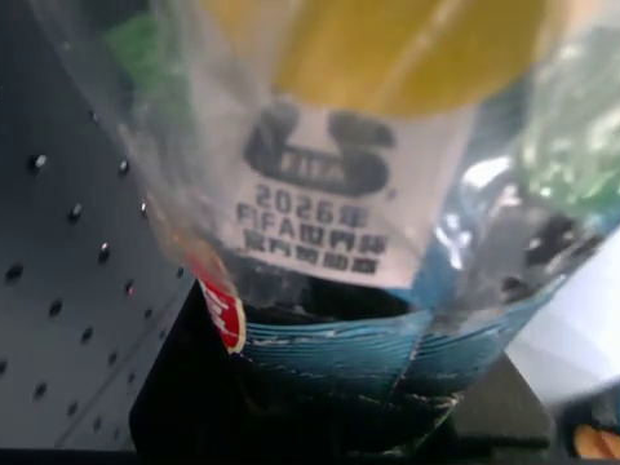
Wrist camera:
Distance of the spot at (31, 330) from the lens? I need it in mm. The distance between the lens and the spot at (31, 330) is 133 millimetres.
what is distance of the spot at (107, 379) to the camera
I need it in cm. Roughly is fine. The spot at (107, 379) has a depth from the camera of 18 centimetres.
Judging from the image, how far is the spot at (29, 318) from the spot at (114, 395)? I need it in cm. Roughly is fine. As the crow flies, the spot at (29, 318) to the spot at (114, 395) is 8 centimetres.
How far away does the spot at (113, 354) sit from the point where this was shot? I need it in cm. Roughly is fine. The spot at (113, 354) appears at a camera distance of 18 centimetres.
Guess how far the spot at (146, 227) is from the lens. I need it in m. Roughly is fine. Looking through the camera, the spot at (146, 227) is about 0.17 metres away.
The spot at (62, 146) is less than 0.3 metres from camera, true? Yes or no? yes
